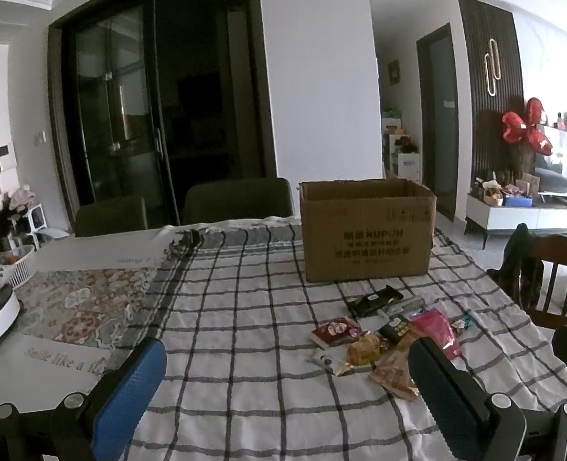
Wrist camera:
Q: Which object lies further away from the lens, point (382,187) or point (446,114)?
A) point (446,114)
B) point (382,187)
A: A
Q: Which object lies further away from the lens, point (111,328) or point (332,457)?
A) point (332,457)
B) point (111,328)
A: B
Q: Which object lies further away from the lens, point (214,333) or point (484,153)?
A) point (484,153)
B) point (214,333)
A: A
